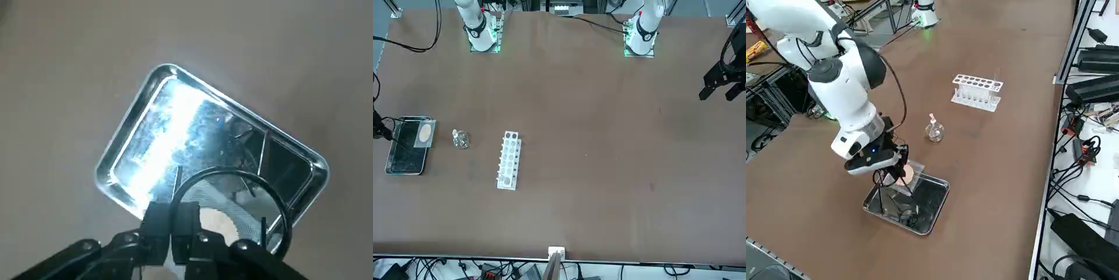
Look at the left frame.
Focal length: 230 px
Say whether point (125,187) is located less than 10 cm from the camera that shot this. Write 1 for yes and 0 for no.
0
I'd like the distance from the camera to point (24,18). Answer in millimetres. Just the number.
338
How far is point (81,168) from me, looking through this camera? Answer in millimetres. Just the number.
347
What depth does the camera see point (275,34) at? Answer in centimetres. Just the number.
28.5
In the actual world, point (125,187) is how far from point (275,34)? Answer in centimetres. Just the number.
29.5
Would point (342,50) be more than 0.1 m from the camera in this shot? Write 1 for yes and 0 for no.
1
